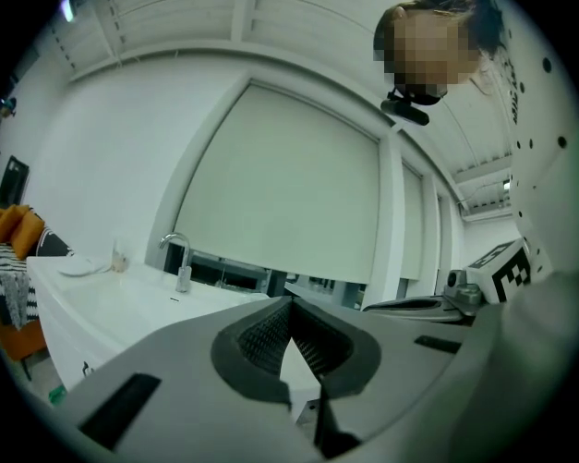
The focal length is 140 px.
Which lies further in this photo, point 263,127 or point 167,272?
point 263,127

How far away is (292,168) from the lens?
0.962 meters

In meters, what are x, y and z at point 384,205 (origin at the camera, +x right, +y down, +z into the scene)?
(0.883, -0.239, 1.137)

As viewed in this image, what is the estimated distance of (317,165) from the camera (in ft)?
3.366

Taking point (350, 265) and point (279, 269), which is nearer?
point (279, 269)

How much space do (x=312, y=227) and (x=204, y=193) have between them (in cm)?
75.2

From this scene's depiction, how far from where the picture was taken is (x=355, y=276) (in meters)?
1.041

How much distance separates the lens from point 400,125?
111.3 centimetres

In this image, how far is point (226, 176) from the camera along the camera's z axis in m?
0.831

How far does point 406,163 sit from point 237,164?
6.976 ft

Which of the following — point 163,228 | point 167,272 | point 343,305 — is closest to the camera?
point 163,228

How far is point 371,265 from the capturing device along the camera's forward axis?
3.618 ft

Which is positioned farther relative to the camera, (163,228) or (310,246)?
(310,246)

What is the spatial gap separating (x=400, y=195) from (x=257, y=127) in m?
1.402

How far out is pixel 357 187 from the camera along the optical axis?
1.129m

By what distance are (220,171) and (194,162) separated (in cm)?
18.7

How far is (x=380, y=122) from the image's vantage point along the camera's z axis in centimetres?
112.3

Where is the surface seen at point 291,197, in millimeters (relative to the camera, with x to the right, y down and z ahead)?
(13, -236, 941)

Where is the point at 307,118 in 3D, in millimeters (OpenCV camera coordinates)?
(168, -1029, 1057)

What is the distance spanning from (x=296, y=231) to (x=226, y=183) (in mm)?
560

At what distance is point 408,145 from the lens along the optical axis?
127.8cm

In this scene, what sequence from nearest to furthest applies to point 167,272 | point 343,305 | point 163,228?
point 163,228
point 167,272
point 343,305

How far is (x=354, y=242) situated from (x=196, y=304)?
43.31 inches
